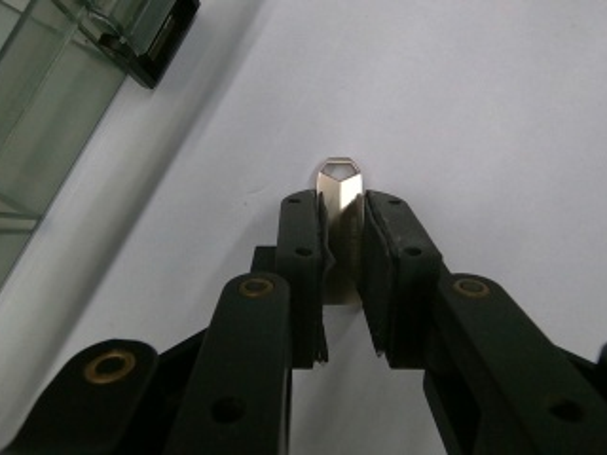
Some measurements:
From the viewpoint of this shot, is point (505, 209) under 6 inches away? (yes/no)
yes
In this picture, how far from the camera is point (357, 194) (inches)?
about 4.0 inches
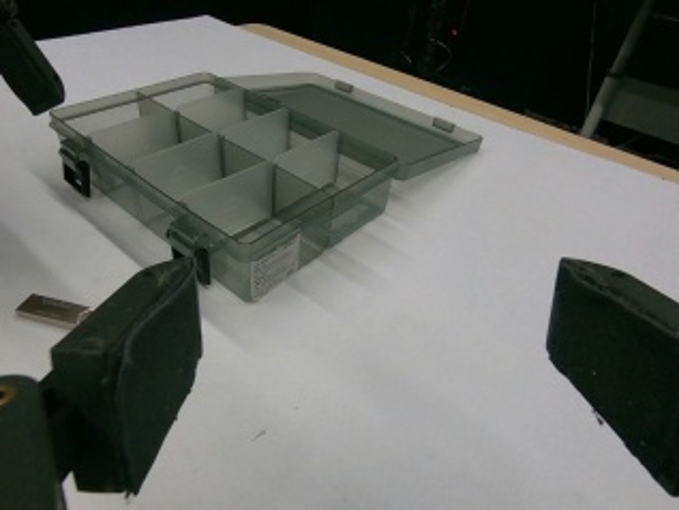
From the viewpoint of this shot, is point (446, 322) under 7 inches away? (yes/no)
no
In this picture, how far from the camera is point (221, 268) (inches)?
about 9.4 inches
